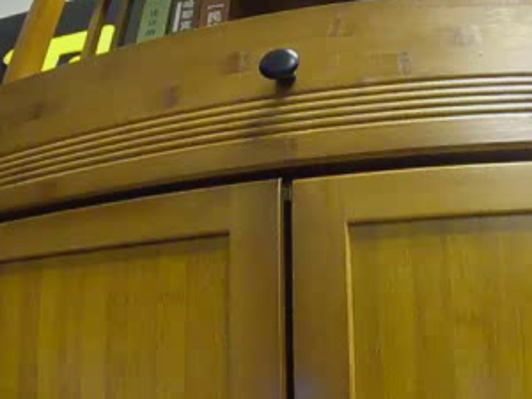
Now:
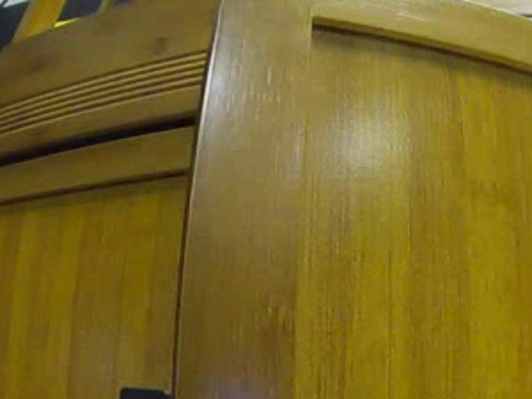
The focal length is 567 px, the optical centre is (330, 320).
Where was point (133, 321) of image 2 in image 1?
[171, 382]
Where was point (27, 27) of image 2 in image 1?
[19, 66]
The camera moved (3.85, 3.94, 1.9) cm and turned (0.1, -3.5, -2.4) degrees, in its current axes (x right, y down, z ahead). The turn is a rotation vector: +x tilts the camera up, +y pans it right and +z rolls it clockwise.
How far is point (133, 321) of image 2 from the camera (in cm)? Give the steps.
Match in image 1: (171, 382)
Lens distortion: too large to triangulate
Estimated depth ≈ 32.4 cm
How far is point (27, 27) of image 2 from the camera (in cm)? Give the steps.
Match in image 1: (19, 66)
Lens distortion: too large to triangulate
Estimated depth ≈ 43.8 cm
